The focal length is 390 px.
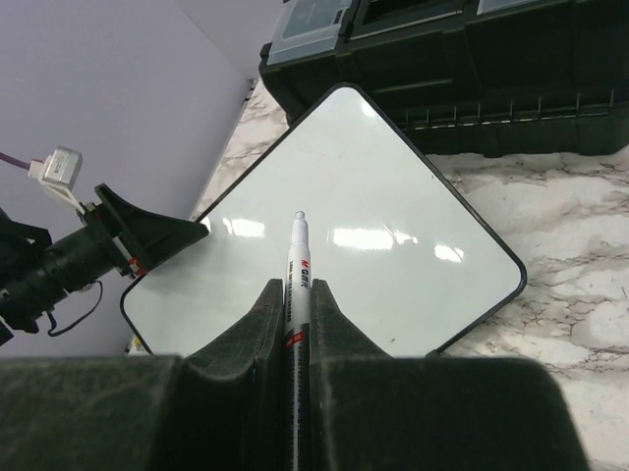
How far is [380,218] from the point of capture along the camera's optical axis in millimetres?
419

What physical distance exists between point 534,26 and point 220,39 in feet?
2.250

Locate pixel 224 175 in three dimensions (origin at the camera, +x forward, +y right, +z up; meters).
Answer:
(0.798, -0.191, 0.129)

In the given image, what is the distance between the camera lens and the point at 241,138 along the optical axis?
0.820m

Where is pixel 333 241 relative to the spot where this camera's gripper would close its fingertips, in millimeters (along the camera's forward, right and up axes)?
(285, 25, 15)

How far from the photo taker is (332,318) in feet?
0.344

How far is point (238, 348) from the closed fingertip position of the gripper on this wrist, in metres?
0.066

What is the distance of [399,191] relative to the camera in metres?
0.413

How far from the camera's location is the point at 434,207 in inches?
15.93

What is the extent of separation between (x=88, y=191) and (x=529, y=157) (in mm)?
709

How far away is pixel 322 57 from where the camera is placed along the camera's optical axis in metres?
0.426

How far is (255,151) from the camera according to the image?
77.6cm

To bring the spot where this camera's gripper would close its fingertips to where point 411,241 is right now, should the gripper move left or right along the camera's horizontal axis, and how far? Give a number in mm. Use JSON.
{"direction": "right", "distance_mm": 106}

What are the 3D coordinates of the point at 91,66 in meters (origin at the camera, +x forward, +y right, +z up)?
(0.667, -0.394, 0.300)

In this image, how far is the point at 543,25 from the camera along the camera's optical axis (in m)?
0.308

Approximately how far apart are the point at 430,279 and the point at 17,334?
0.677 meters

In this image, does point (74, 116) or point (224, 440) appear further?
point (74, 116)

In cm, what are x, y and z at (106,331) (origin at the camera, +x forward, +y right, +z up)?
(75.3, -41.4, -18.5)

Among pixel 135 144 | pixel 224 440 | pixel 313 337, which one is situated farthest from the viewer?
pixel 135 144

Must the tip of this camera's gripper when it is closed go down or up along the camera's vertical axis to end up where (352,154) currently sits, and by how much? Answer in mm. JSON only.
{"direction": "up", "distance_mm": 111}

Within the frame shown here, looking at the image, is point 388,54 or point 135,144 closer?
point 388,54

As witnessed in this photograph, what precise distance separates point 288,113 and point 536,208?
1.109 ft

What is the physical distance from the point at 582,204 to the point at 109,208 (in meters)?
0.501

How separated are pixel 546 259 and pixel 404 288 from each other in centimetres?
15.9

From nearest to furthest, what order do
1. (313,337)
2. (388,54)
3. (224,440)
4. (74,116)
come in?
(224,440) < (313,337) < (388,54) < (74,116)

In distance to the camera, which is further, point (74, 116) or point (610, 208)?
point (74, 116)

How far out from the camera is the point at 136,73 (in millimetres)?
725
